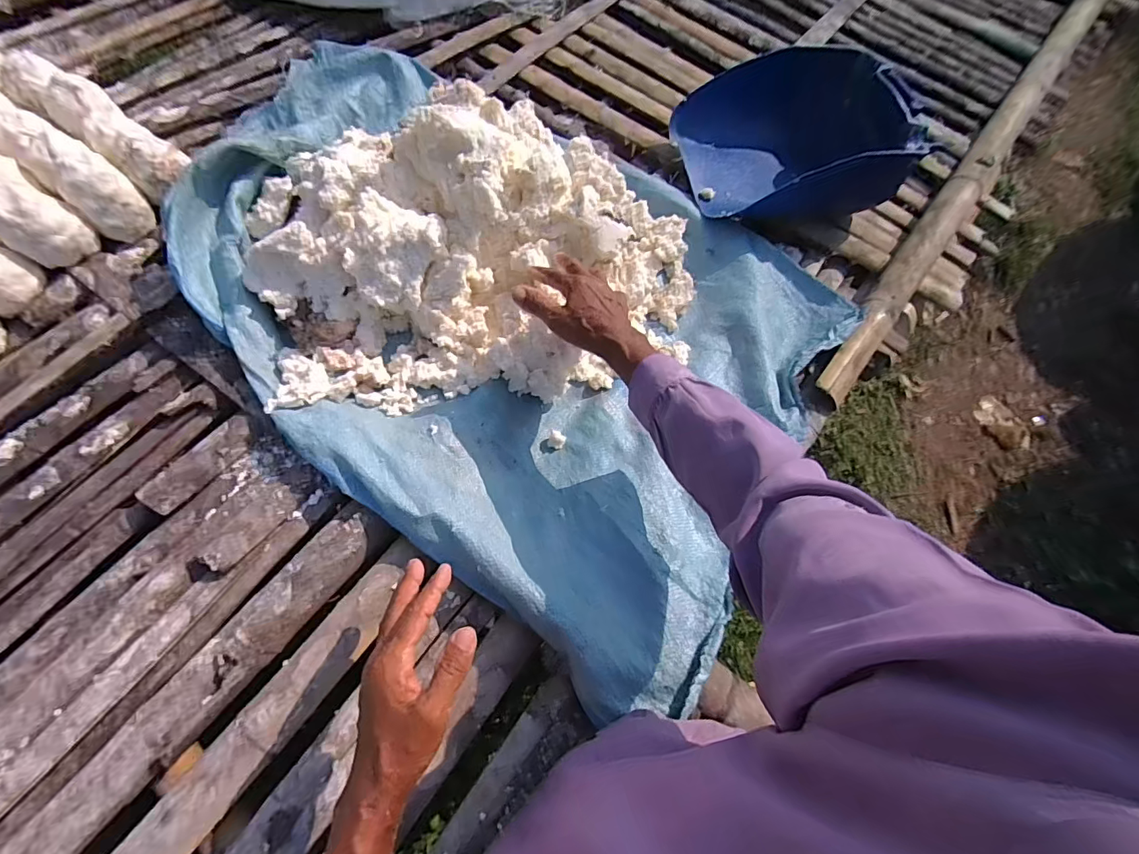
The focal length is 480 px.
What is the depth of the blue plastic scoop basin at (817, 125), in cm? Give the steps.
Endpoints: (669, 138), (930, 140)
Actual span ≈ 42.2 cm
Apparent span = √((930 - 669)² + (140 - 138)²) = 261 px
Distance = focal length · actual span / apparent span = 480 · 42.2 / 261 = 77.6 cm
